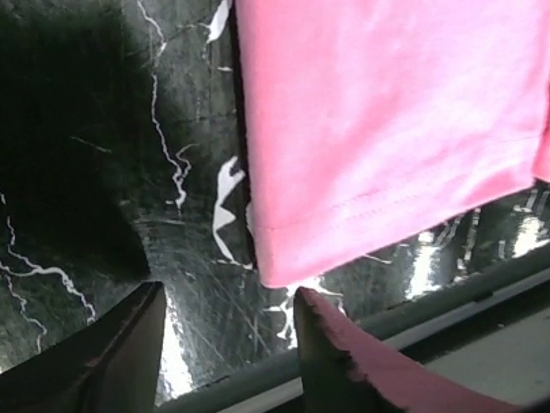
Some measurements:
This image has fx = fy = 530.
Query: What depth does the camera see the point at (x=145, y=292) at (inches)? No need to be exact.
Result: The depth is 5 in.
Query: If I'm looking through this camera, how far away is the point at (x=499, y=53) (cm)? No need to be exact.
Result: About 17 cm.
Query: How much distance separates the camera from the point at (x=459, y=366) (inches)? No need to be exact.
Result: I'd estimate 10 in.
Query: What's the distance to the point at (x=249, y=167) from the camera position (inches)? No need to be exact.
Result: Looks like 6 in.
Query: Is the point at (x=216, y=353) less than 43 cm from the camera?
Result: Yes
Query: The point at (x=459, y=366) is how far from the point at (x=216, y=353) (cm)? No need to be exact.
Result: Roughly 14 cm in a straight line.
